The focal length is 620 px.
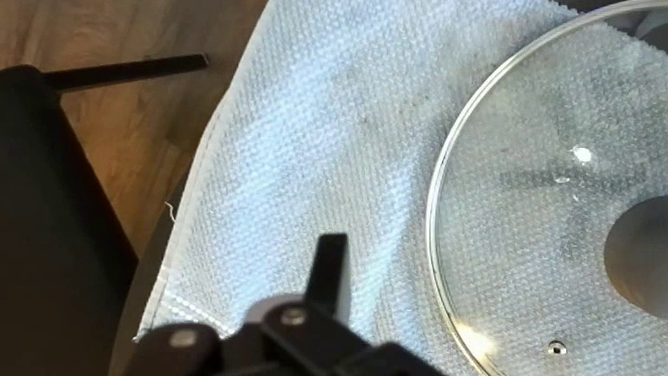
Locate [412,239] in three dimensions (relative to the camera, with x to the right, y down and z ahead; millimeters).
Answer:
(49, 32, 386)

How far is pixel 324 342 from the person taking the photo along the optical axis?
108 millimetres

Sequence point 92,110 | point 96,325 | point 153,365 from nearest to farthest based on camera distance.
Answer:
point 153,365 < point 96,325 < point 92,110

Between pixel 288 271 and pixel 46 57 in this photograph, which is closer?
pixel 288 271

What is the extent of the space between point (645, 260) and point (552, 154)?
84mm

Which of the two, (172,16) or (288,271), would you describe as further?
(172,16)

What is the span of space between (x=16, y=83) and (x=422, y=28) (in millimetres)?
665

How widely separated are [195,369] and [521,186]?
0.287 meters

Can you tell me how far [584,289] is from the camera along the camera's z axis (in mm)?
356

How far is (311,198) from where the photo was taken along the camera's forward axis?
1.315ft

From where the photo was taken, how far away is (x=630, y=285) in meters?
0.298

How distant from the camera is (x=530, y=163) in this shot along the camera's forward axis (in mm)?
350

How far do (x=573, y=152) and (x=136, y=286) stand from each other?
32.6cm

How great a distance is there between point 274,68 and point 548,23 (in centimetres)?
16.4

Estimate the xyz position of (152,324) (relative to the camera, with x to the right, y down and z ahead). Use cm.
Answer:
(-13.1, 9.9, 46.8)

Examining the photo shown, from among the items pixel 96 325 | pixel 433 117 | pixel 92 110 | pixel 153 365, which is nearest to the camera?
pixel 153 365

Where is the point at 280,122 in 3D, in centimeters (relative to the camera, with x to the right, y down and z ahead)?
(-3.3, -4.0, 39.3)

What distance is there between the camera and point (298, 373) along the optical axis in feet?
0.347

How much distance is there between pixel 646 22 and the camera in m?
0.316

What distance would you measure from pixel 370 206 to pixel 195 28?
1037 mm

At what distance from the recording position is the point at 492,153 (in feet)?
1.170

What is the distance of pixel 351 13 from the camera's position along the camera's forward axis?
368 millimetres

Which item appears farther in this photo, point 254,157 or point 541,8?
point 254,157
